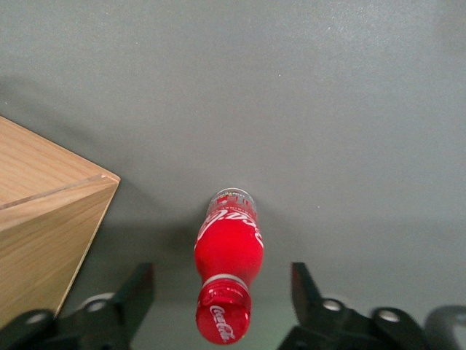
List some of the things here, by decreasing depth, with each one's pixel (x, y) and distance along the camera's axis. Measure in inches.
- wooden box: [54, 201], 7.7 in
- red coca-cola bottle: [228, 248], 7.2 in

